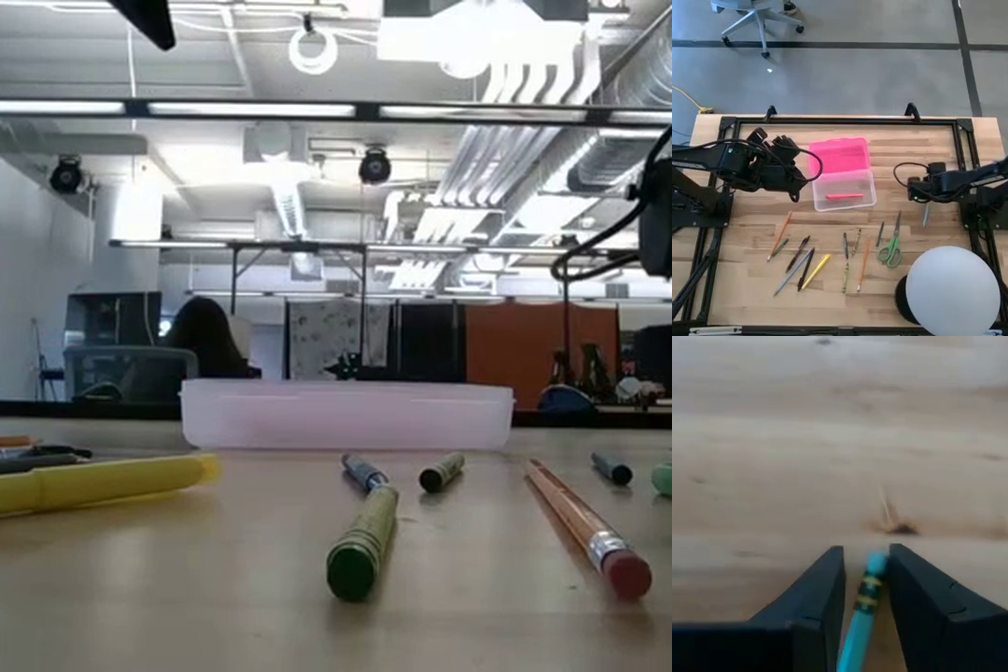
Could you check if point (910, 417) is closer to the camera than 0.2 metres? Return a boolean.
true
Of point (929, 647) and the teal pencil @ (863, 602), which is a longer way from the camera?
The more distant is the teal pencil @ (863, 602).
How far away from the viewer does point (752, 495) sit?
That's 0.109 metres.
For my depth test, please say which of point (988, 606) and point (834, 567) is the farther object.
Point (834, 567) is the more distant one.
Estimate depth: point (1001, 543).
It's roughly 0.113 metres from the lens.
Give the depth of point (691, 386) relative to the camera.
0.118 metres.
